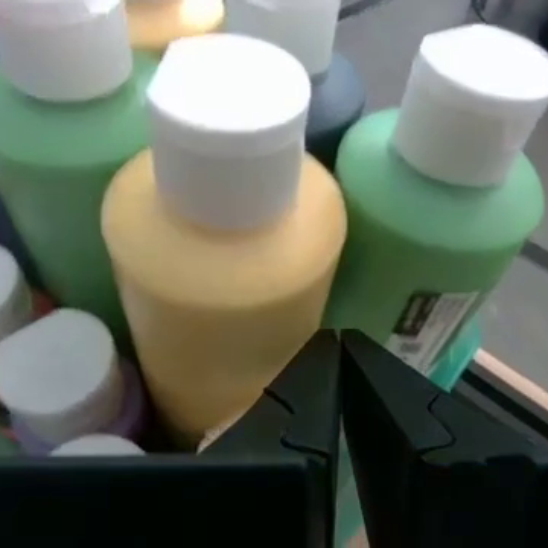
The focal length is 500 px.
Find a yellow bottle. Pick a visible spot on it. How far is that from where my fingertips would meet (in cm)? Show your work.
Where the fingertips would meet: pixel (347, 356), depth ≈ 10.9 cm
Yellow bottle: pixel (224, 206), depth ≈ 8.2 cm
Ahead = object depth − fingertip depth = 8.2 − 10.9 = -2.7 cm
Right of the fingertips ≈ -2.3 cm
Down from the fingertips ≈ -2.9 cm
Total distance = √(ahead² + right² + down²) = √((-2.7)² + (-2.3)² + (-2.9)²) = 4.6 cm
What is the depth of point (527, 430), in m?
0.204
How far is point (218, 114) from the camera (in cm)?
7.2
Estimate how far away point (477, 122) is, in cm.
9.2
